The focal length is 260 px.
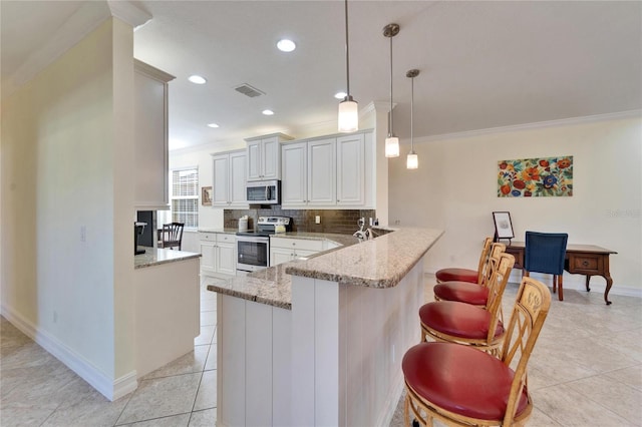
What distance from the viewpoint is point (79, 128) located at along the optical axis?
81.2 inches

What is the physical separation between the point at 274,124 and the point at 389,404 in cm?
430

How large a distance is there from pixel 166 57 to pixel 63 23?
707 millimetres

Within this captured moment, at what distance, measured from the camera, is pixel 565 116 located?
4.04m

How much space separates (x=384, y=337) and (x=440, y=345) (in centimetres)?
43

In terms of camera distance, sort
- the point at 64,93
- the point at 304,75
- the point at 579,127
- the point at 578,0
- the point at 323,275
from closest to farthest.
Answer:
the point at 323,275, the point at 578,0, the point at 64,93, the point at 304,75, the point at 579,127

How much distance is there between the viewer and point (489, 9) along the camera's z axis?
6.24ft

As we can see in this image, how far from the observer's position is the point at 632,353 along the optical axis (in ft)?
7.93

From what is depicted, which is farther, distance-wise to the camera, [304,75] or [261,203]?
[261,203]

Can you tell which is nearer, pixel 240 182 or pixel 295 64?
pixel 295 64

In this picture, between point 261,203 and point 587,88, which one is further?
point 261,203

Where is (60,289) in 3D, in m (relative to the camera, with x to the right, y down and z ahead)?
(-2.24, 0.65, 2.28)

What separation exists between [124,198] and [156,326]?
3.41 ft

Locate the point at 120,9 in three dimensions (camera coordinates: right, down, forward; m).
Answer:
(-1.36, -1.39, 1.80)

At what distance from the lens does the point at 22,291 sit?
282 cm

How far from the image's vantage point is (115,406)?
174 centimetres

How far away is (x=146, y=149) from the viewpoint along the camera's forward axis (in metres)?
2.19

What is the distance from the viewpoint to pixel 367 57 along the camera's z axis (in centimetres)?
251

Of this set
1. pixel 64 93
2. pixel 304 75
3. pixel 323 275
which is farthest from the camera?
pixel 304 75

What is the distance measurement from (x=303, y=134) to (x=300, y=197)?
1.29 meters

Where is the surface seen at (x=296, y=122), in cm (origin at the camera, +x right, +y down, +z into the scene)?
(-43, -157, 458)

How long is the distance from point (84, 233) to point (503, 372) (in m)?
2.73

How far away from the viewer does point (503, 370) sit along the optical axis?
104 centimetres
